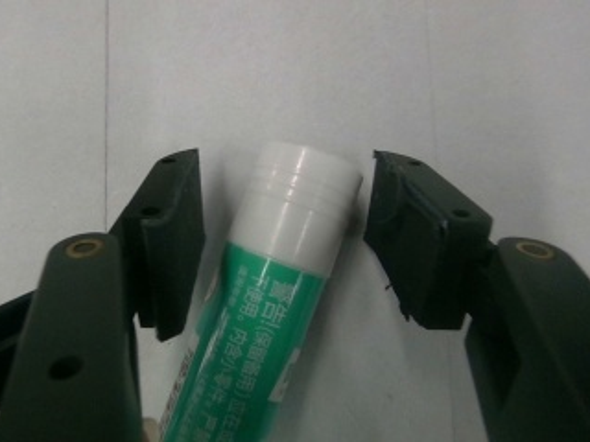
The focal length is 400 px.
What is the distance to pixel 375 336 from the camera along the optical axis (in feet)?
0.359

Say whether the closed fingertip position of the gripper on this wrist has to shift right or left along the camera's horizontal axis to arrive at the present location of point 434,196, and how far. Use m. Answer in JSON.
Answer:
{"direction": "right", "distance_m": 0.031}

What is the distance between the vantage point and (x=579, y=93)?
115mm

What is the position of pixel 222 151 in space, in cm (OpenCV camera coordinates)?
(-2.1, -2.0, 11.2)

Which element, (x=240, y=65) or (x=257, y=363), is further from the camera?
(x=240, y=65)

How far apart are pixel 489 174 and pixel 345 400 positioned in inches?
2.86

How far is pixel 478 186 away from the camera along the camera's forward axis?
0.371ft

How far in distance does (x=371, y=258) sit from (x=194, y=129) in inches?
2.41

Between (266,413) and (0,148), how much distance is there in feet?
0.349

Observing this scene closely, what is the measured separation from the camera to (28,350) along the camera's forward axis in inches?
1.84

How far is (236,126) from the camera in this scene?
112mm

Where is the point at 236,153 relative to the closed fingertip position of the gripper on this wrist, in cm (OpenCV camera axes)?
(-1.2, -1.4, 0.4)

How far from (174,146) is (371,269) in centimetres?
6.5

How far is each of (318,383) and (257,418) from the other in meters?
0.027

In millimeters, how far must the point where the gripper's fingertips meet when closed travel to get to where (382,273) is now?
34

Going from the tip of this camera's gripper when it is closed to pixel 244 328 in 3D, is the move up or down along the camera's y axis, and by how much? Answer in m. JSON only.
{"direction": "down", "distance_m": 0.028}

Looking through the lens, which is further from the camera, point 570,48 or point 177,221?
point 570,48

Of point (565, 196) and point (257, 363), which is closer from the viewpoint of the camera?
point (257, 363)

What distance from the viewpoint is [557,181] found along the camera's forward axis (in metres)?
0.113

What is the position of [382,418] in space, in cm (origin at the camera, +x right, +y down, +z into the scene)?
(2.3, 5.3, 10.8)

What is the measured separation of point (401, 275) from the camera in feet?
0.286

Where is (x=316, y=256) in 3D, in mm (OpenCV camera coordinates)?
(4, 8, 88)

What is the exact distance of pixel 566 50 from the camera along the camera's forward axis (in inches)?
4.57

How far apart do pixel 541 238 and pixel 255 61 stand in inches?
3.62

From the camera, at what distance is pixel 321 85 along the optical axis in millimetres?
114
